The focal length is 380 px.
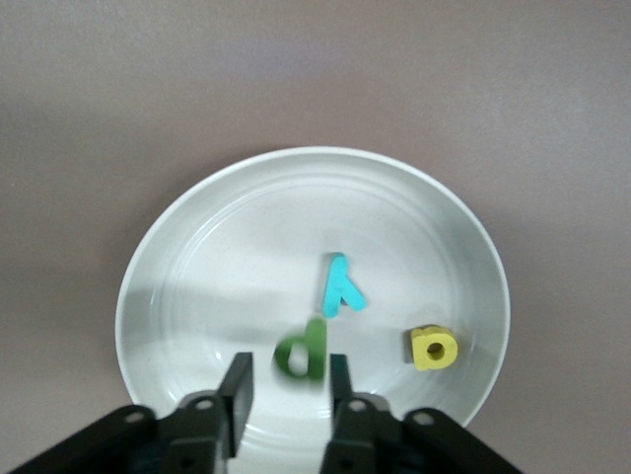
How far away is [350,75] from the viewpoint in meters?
0.181

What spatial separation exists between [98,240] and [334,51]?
150 mm

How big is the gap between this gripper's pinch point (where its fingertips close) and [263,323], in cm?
5.1

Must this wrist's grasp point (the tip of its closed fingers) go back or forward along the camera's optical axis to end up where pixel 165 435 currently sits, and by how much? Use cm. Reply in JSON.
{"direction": "back", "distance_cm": 5.4}

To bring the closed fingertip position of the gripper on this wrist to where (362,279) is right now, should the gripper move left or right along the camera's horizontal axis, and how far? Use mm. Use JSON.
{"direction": "right", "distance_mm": 35}

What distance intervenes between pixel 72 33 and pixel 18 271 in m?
0.120

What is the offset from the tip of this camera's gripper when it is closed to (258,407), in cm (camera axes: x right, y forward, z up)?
(-2.4, 6.0, -4.0)

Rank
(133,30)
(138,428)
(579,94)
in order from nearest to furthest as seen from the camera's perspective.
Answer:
1. (138,428)
2. (133,30)
3. (579,94)

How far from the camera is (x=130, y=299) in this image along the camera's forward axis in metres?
0.180

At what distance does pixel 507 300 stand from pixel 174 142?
0.183 m

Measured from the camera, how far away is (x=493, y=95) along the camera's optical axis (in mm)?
189

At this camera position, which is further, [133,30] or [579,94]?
[579,94]

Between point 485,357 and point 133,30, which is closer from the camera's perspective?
point 133,30

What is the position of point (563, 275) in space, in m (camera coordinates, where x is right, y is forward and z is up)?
(0.144, 0.221, -0.021)

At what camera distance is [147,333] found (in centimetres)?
19.4

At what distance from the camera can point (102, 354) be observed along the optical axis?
0.212 m

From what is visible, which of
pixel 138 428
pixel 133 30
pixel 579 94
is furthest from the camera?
pixel 579 94

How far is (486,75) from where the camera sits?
0.186 metres

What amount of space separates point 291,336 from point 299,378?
23mm

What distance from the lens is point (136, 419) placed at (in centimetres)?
10.8

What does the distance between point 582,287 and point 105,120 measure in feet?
0.901

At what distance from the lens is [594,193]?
20.8 cm

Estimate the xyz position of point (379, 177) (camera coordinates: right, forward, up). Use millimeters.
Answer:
(29, 181, 29)

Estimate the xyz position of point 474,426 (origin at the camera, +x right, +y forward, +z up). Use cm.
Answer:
(10.3, 24.8, -12.3)

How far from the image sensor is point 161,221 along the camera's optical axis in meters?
0.167

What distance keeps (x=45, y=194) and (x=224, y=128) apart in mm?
94
